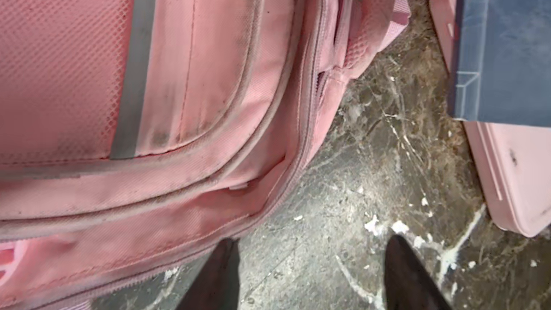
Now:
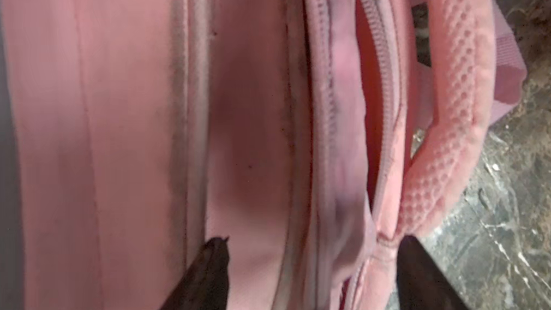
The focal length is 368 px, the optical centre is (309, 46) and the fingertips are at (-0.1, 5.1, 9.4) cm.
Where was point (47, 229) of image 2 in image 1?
[170, 1]
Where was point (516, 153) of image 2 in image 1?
[404, 72]
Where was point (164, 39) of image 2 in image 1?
out of view
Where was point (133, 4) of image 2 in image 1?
out of view
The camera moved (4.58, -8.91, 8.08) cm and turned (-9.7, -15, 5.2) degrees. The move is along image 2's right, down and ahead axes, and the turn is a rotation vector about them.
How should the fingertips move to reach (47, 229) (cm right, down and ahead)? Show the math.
Same point in image 1: (170, 1)
Lens distortion: small
With the camera's turn undone = (170, 1) rotated by (9.7, 15, -5.2) degrees = (264, -51)
Shift in y = -51 - 229 = -280 px
Pixels from centre = -51 - 46 = -97 px
Depth = (focal length × move down - pixels from centre × move ahead) / shift = (368 × (-8.91) - (-97) × 8.08) / (-280) = (-3278.88 - (-783.76)) / (-280) = -2495.12 / (-280) = 8.9 cm
Right of the camera ≈ -6.4 cm
Down from the camera ≈ 4.2 cm
From the fingertips = (right, down, depth) - fingertips = (-6.4, 4.2, 8.9) - (-0.1, 5.1, 9.4) = (-6.3, -0.9, -0.5) cm
Between the fingers? no
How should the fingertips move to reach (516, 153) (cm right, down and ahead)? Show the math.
Same point in image 1: (404, 72)
Lens distortion: small
With the camera's turn undone = (404, 72) rotated by (9.7, 15, -5.2) degrees = (517, -6)
Shift in y = -6 - 153 = -159 px
Pixels from centre = -6 - 46 = -52 px
Depth = (focal length × move down - pixels from centre × move ahead) / shift = (368 × (-8.91) - (-52) × 8.08) / (-159) = (-3278.88 - (-420.16)) / (-159) = -2858.72 / (-159) = 18.0 cm
Right of the camera ≈ 10.2 cm
Down from the camera ≈ 4.9 cm
From the fingertips = (right, down, depth) - fingertips = (10.2, 4.9, 18.0) - (-0.1, 5.1, 9.4) = (10.3, -0.2, 8.6) cm
Between the fingers? no
